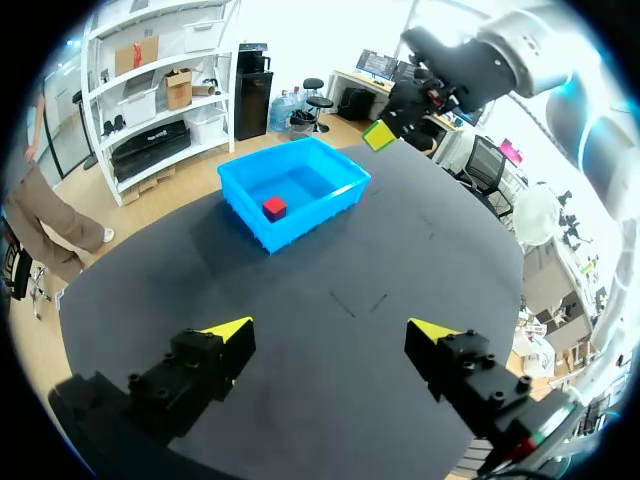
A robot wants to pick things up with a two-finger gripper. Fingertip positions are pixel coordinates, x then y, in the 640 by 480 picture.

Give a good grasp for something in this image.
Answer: [[322, 196], [344, 216]]

